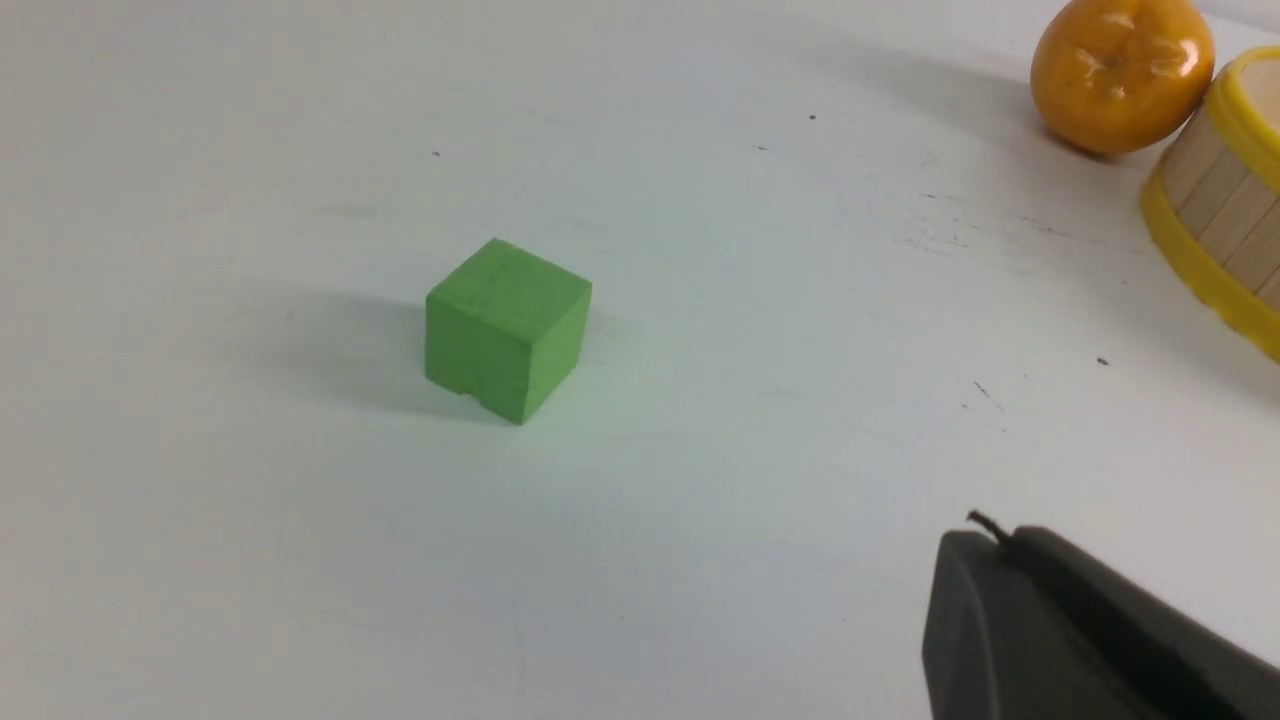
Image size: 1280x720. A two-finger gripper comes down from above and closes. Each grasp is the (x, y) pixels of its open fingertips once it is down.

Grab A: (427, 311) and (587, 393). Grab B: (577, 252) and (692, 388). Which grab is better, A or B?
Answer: A

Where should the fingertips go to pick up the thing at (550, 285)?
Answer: [[379, 368], [615, 330]]

